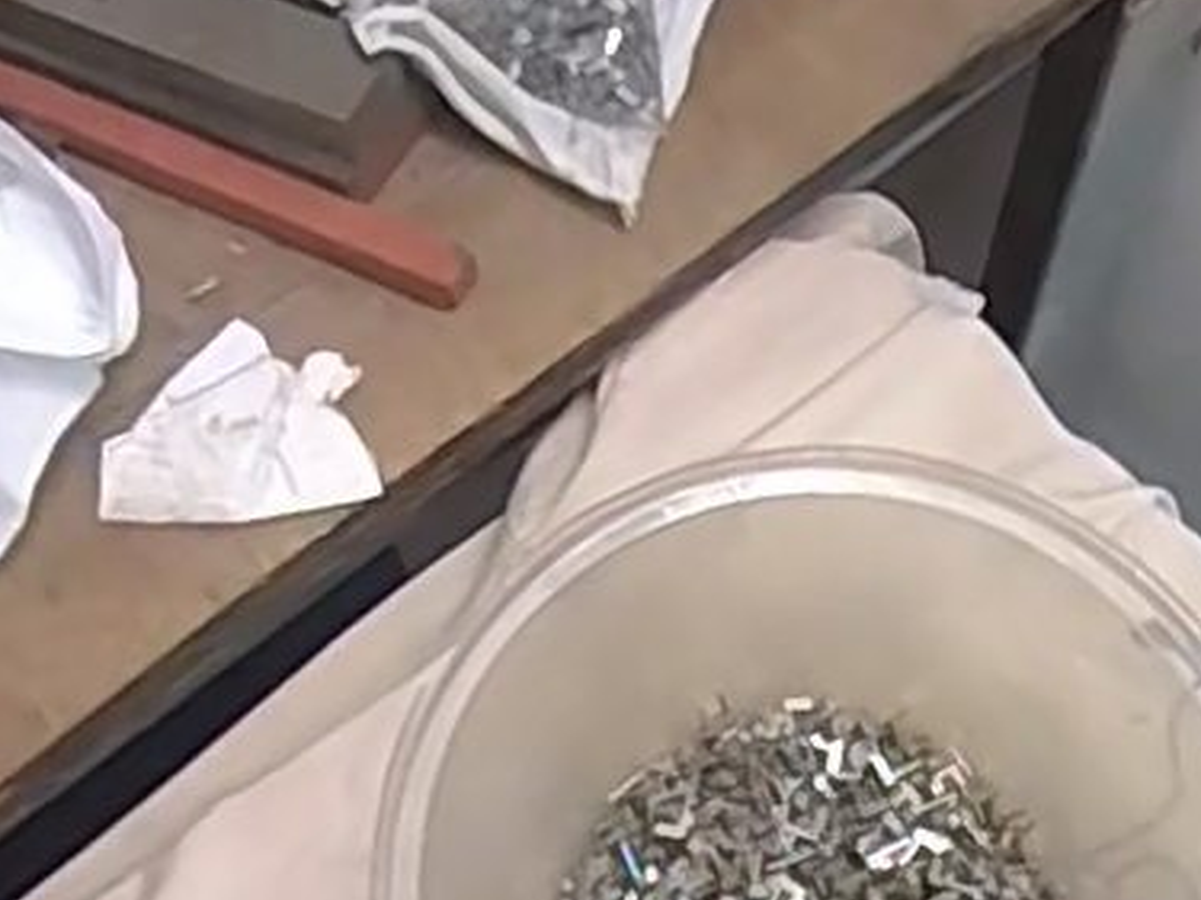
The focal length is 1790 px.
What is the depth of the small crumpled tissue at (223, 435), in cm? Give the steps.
Opposite edges: (98, 465), (377, 465)
Physical size: about 5.7 cm
Size in the image = 377 - 98 = 279 px
Distance from the camera = focal length * physical size / size in the image = 1790 * 5.7 / 279 = 36.6 cm
